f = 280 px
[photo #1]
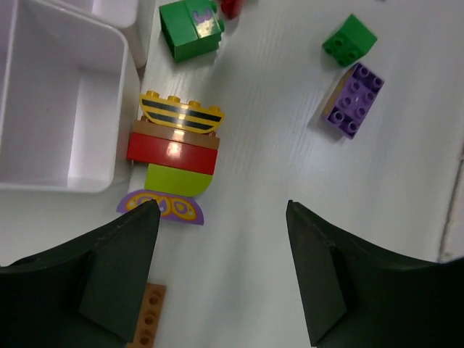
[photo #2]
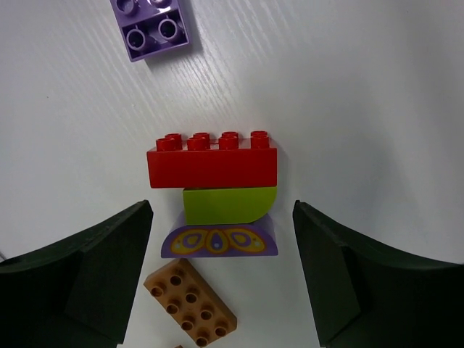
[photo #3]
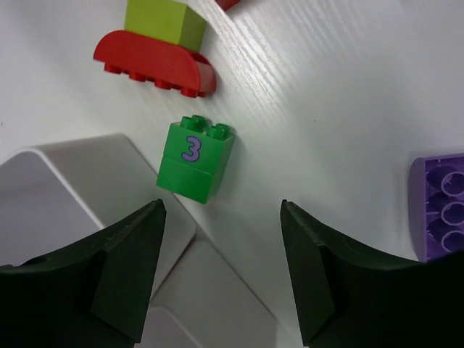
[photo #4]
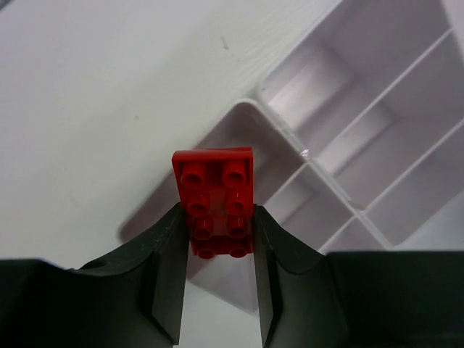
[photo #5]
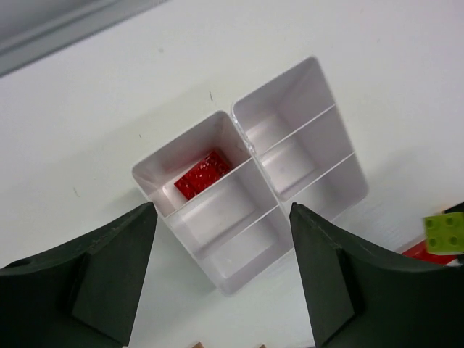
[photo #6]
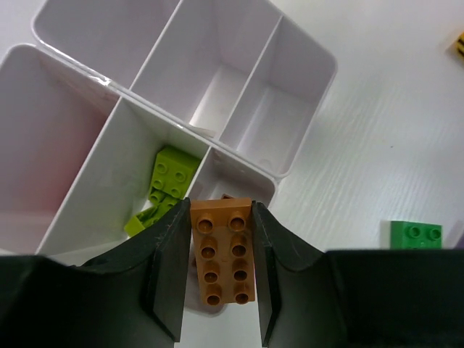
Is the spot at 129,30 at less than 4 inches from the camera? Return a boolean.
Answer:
false
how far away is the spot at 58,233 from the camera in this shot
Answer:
Estimated at 5.7 inches.
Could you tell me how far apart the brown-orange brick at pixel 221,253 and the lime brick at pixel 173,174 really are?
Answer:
The distance is about 3.7 inches.
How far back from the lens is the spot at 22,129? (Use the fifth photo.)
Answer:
Roughly 13.7 inches from the viewpoint.
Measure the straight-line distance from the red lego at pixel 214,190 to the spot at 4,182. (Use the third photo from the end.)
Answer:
The distance is about 10.2 inches.
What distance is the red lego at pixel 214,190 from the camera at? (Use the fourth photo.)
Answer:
About 4.9 inches from the camera.
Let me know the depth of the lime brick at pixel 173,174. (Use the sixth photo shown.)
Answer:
8.8 inches, roughly.
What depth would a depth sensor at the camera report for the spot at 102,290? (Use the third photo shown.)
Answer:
3.2 inches, roughly.
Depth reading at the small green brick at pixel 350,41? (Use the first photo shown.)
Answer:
Roughly 9.3 inches.
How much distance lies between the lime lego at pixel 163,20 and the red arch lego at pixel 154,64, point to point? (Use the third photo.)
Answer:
Best guess: 0.8 inches.
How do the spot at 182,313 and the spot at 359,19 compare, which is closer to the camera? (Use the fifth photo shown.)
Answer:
The spot at 182,313 is nearer.
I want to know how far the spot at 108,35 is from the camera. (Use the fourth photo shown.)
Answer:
It's about 10.0 inches away.
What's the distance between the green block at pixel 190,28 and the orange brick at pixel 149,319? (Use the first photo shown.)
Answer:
~9.0 inches
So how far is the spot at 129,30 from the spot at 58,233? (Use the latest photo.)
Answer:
Close to 5.7 inches.
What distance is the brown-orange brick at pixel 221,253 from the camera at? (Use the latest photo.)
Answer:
Roughly 5.9 inches.
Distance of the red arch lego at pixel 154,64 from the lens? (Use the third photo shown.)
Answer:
It's 5.8 inches away.
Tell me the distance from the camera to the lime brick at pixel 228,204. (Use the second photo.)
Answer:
Estimated at 5.7 inches.
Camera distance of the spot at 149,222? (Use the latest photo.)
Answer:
The camera is 8.8 inches from the spot at 149,222.
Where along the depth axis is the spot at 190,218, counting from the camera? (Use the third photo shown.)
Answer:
It's 7.8 inches away.
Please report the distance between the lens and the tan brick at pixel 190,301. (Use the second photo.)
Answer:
The depth is 7.3 inches.
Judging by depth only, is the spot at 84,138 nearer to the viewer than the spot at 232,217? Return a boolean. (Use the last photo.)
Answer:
false
